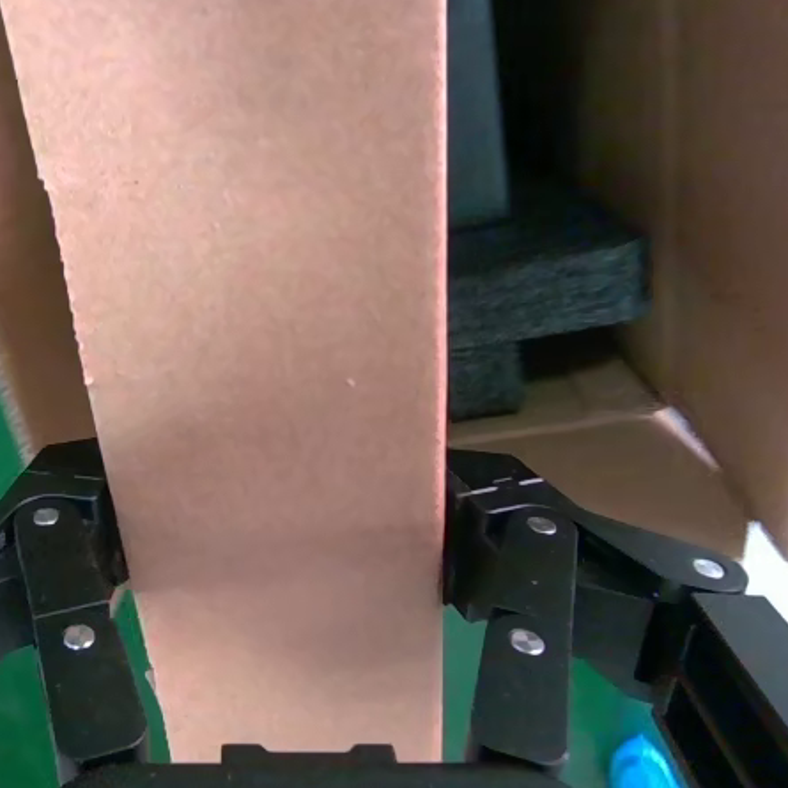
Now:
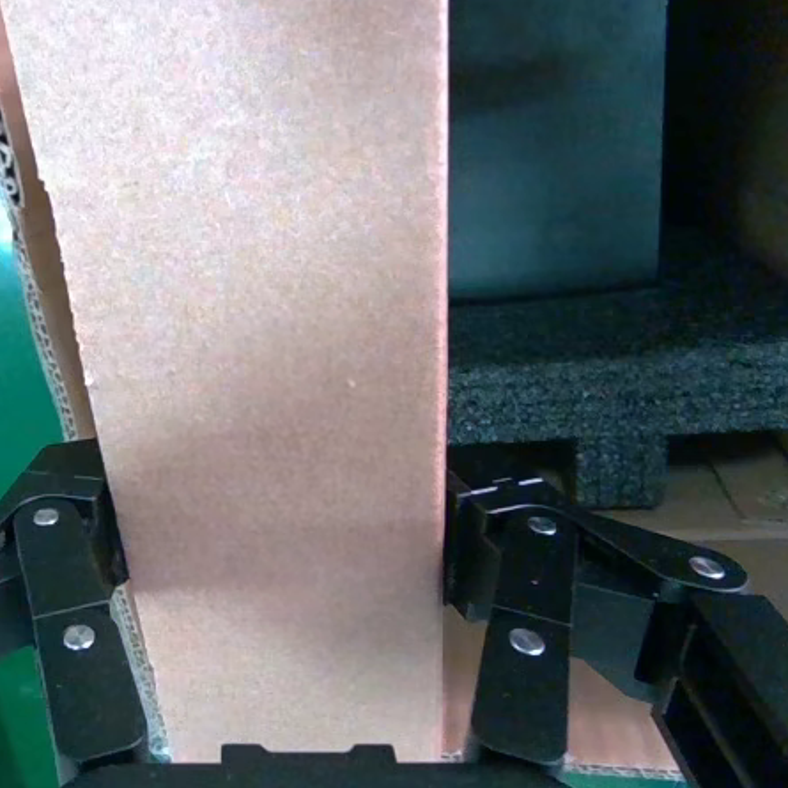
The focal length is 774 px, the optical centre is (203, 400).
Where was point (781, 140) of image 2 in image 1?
[593, 88]
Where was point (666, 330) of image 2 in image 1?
[510, 253]
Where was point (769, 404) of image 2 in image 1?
[594, 305]
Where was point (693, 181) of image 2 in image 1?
[539, 135]
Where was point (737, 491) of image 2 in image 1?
[586, 391]
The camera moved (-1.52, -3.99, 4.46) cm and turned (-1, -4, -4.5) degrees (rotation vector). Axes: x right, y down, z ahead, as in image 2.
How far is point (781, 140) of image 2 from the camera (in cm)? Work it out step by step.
In image 1: (593, 88)
Lens distortion: too large to triangulate
Depth ≈ 36.8 cm
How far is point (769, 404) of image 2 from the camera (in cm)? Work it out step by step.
In image 1: (594, 305)
Lens distortion: small
With the camera's turn undone = (594, 305) rotated by (1, 4, 4.5) degrees = (672, 322)
Parallax in x = 672 - 769 = -97 px
Pixels from centre = 672 - 203 = 469 px
Depth = (focal length * move right - pixels from centre * move ahead) / parallax = (774 * (-1.52) - 469 * 4.46) / (-97) = (-1176.48 - 2091.74) / (-97) = -3268.22 / (-97) = 33.7 cm
